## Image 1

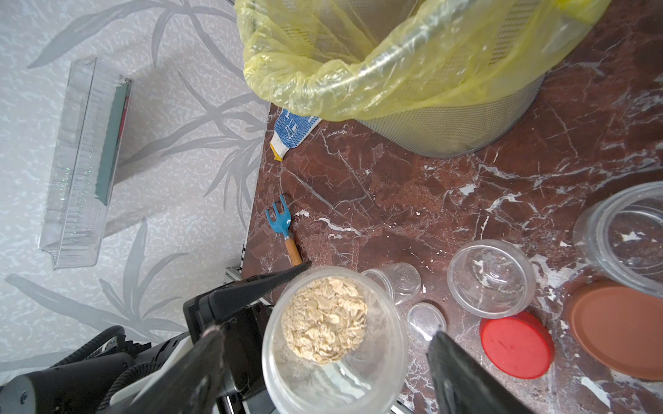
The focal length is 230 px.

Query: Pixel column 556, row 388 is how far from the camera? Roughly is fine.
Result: I'd say 0.27 metres.
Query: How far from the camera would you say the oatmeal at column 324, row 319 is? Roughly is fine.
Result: Approximately 0.15 metres.
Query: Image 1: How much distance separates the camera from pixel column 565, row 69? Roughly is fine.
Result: I'd estimate 0.29 metres.
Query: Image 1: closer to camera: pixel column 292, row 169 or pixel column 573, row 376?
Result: Pixel column 573, row 376, it seems.
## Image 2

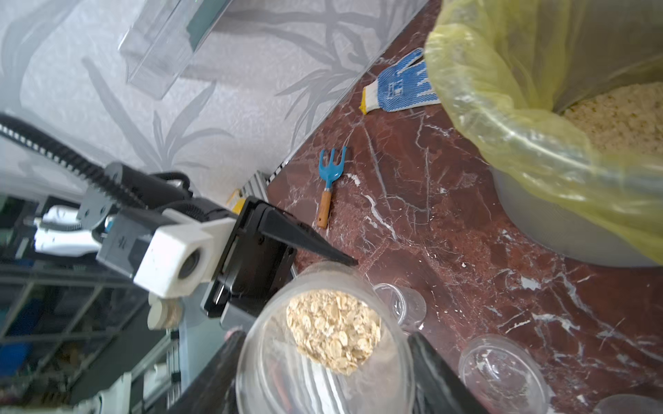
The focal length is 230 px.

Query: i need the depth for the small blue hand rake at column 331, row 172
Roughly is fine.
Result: Roughly 0.56 metres.
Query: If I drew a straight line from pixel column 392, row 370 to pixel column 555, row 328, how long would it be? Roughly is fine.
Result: Estimated: 0.35 metres.
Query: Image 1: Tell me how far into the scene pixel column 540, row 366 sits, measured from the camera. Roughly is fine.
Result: 0.26 metres.
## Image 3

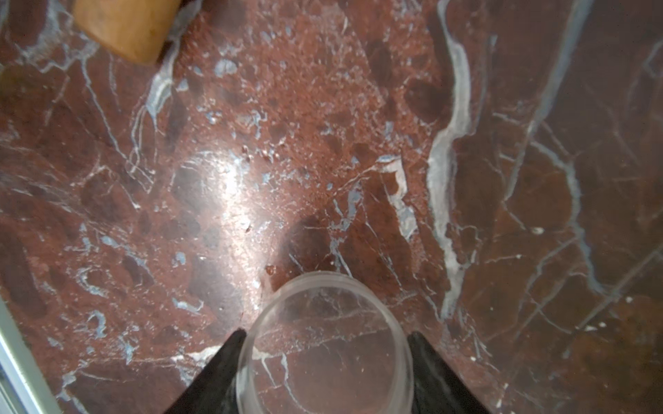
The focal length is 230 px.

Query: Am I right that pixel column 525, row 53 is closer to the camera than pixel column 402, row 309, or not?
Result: yes
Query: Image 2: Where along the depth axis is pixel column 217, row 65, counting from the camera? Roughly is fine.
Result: Roughly 0.55 metres.
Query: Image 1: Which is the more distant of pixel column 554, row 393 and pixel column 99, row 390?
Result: The farther one is pixel column 554, row 393.
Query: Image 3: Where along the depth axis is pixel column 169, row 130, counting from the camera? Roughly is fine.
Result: Estimated at 0.10 metres.
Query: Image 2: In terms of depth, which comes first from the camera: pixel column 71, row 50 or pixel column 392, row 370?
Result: Going with pixel column 392, row 370.
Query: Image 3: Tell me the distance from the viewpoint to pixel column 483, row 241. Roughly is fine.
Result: 0.11 metres from the camera.
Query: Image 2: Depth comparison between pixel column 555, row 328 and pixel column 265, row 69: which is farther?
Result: The more distant is pixel column 265, row 69.
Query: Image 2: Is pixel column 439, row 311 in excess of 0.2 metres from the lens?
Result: yes
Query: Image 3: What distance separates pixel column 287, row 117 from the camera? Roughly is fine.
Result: I'd say 0.10 metres.
